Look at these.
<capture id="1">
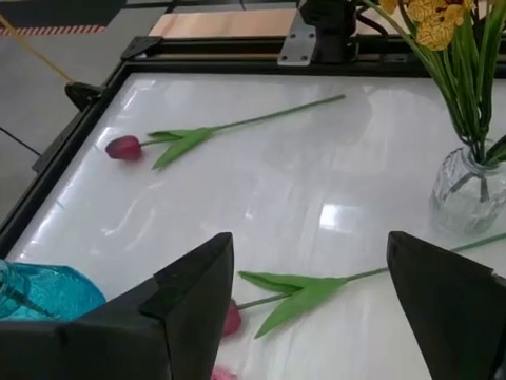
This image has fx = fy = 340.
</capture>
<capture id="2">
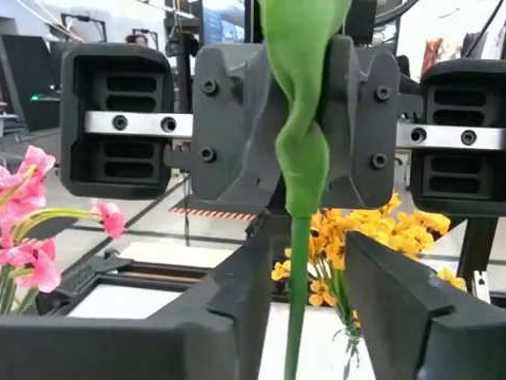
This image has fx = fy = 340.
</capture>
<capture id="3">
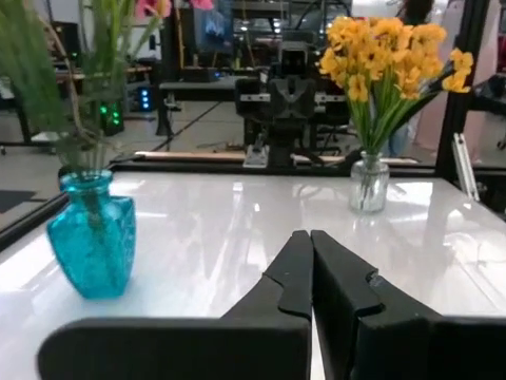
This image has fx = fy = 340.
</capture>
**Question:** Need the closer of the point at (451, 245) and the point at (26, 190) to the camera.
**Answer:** point at (451, 245)

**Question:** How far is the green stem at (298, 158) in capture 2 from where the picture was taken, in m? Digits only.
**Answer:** 0.071

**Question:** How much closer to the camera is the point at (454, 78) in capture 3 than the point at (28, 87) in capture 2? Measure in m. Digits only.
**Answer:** 4.337

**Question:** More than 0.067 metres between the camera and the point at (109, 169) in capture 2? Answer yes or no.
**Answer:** yes

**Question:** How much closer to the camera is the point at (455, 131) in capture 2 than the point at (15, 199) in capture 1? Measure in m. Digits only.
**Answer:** 1.800

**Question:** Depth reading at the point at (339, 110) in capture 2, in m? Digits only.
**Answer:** 0.070

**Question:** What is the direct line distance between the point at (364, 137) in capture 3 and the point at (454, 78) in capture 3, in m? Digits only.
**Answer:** 0.179

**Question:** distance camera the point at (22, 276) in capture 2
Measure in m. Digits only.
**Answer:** 0.233

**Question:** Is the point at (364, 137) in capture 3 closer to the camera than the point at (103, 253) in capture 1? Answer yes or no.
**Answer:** no

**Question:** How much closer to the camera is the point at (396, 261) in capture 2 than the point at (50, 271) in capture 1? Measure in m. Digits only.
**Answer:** 0.237

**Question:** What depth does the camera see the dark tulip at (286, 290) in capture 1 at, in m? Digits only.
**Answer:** 0.343

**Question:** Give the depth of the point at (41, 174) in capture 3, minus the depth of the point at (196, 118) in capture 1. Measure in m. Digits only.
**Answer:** 2.590

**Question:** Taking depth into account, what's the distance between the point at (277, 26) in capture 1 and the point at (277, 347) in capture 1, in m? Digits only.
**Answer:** 0.508

